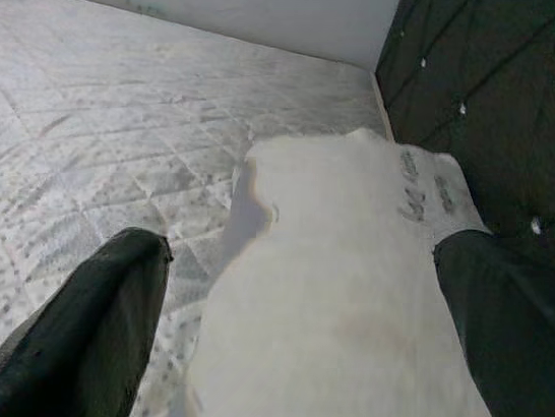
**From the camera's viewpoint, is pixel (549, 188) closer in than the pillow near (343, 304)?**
no

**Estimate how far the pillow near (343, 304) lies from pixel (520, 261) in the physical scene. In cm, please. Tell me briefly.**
It comes to 24 cm.

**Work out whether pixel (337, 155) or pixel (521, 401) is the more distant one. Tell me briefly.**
Pixel (337, 155) is the farther one.

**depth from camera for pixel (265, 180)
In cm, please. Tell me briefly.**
49 cm, roughly.

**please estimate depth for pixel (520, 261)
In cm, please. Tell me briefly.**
8 cm from the camera.

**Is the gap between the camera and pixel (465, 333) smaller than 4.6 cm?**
no

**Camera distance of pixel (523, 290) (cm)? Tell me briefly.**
It's roughly 7 cm from the lens.

